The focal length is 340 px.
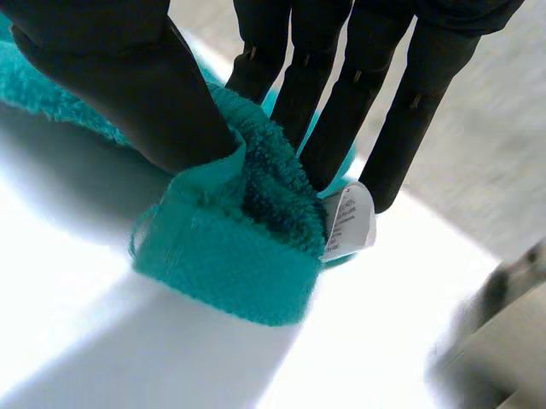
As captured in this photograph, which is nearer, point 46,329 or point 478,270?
point 46,329

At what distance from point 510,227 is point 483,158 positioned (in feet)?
0.40

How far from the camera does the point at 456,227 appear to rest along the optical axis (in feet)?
1.87

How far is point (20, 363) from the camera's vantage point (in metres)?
0.12

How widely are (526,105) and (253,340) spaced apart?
1.774 ft

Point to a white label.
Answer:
[348,222]

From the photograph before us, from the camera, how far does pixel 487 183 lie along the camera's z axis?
1.754ft

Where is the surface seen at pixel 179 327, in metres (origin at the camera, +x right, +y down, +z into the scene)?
(-0.043, 0.061, 0.161)

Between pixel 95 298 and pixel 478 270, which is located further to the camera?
pixel 478 270

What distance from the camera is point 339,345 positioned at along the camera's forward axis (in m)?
0.21

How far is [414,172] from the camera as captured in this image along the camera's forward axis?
581mm

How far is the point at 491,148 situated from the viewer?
521 millimetres

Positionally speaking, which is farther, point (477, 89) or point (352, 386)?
point (477, 89)

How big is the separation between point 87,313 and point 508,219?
604mm

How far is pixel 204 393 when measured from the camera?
144mm

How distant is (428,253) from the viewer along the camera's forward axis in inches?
15.70

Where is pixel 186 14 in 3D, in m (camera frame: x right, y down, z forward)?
(-0.177, -0.399, 0.708)

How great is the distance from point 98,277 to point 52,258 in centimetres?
2.2
